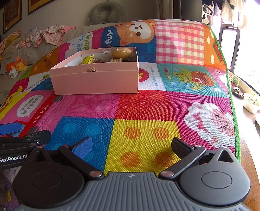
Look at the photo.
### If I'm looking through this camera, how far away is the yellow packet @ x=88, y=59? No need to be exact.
I'd estimate 30 centimetres.

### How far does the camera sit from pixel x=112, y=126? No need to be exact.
I'd say 18 centimetres.

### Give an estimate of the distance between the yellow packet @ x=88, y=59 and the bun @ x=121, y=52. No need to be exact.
Around 9 centimetres.

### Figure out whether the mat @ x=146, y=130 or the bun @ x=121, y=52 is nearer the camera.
The closer one is the mat.

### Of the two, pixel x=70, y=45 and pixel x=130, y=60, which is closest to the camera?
pixel x=130, y=60

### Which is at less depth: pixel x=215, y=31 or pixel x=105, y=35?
It's pixel x=105, y=35.

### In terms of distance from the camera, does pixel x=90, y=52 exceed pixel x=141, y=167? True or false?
True

